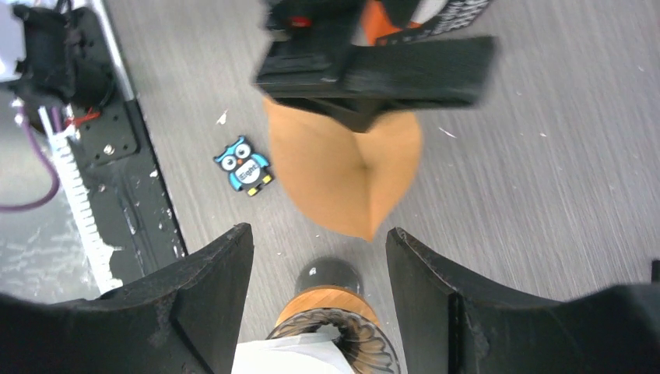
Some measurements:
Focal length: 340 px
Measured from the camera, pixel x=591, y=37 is 42.3 centimeters away.
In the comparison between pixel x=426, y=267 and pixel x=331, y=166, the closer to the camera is pixel x=426, y=267.
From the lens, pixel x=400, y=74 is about 11.8 centimeters away.
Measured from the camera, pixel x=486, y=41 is 10.4 centimeters away.
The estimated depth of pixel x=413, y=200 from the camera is 44.0 centimeters.
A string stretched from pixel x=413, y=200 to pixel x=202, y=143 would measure 28.8 centimeters.
